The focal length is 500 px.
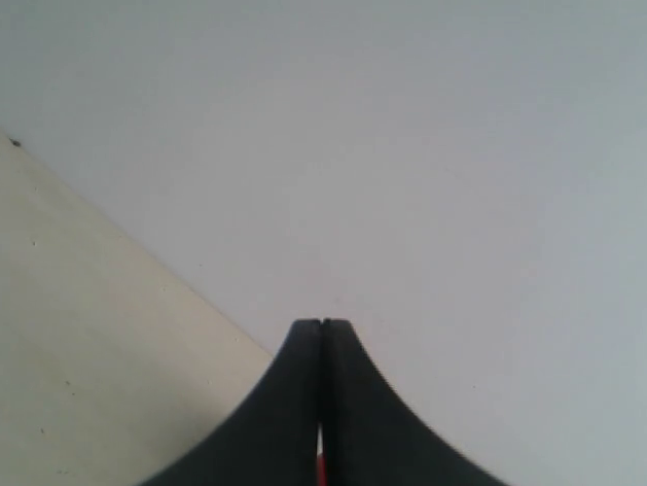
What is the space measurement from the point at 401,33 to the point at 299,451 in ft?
1.68

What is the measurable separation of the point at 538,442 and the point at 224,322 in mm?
441

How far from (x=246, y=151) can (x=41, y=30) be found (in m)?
0.25

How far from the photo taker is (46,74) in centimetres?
56.0

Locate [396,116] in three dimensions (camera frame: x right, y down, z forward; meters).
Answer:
(0.079, -0.137, 0.544)

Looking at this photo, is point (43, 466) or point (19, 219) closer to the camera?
point (43, 466)

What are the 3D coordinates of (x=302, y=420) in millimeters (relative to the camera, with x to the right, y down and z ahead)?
(-3, 26, 77)

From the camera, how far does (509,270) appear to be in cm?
60.1

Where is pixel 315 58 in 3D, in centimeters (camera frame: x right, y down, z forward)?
(-0.9, -19.5, 52.9)

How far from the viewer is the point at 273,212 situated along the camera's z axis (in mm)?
598

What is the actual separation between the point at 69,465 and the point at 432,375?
17.30 inches

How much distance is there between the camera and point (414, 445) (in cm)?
7.1

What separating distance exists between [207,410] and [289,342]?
448mm

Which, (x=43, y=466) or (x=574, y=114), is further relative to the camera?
(x=574, y=114)

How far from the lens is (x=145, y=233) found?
0.62 metres

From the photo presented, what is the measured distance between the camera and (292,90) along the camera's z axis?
544 mm

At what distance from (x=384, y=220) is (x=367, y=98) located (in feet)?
0.46

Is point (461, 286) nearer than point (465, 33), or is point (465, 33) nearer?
point (465, 33)

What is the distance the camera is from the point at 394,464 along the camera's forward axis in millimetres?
65

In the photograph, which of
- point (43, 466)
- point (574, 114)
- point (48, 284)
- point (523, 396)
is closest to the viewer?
point (43, 466)

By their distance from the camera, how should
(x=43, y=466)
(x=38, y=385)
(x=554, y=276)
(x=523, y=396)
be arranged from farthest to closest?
(x=523, y=396) > (x=554, y=276) > (x=38, y=385) > (x=43, y=466)

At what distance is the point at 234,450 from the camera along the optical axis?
2.67 inches

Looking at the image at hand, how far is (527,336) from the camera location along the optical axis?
0.63m
